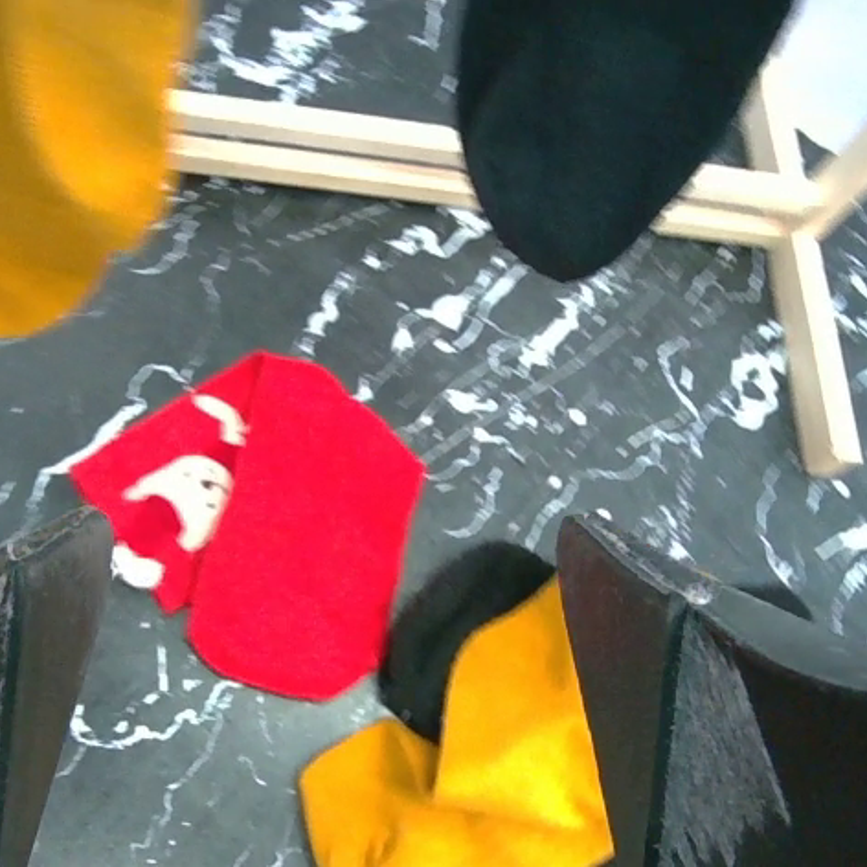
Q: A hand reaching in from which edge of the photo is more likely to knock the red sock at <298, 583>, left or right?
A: Left.
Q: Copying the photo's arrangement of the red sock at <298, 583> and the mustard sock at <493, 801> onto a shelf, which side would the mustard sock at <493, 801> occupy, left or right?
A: Right.
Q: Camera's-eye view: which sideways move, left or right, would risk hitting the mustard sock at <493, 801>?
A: Right.
